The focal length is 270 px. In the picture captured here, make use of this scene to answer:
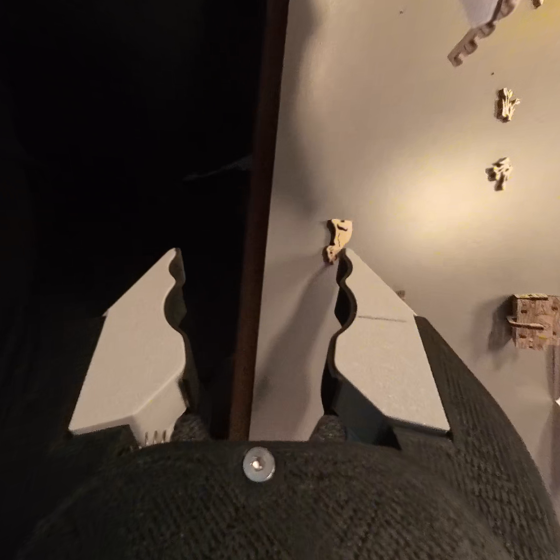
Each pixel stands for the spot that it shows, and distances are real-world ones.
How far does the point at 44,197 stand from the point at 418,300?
240mm

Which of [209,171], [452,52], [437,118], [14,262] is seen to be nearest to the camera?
[452,52]

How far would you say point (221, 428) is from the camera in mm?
156

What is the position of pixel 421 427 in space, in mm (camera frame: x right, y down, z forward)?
(30, 32, 63)

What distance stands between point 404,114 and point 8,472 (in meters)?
0.218

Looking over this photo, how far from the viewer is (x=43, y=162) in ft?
0.507

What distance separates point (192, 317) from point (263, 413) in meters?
0.086

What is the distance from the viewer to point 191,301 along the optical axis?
0.196m

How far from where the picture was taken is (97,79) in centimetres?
16.7

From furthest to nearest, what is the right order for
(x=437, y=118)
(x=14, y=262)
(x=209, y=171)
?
(x=209, y=171)
(x=437, y=118)
(x=14, y=262)

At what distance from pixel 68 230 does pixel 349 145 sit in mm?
175

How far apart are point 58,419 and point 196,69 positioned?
0.253 metres

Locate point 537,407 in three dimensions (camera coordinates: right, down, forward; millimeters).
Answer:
(221, 109, 258)

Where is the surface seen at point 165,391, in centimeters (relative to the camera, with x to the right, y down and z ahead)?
(-2.8, 2.7, 6.6)

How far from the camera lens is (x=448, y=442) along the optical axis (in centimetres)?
6.1

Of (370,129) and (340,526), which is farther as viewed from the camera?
(370,129)

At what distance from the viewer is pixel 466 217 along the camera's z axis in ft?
0.648

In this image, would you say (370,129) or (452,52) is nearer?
(452,52)

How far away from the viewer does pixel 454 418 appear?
65mm

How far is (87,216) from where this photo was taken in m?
0.168

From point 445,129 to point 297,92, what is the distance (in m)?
0.107

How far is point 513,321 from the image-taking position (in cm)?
21.3
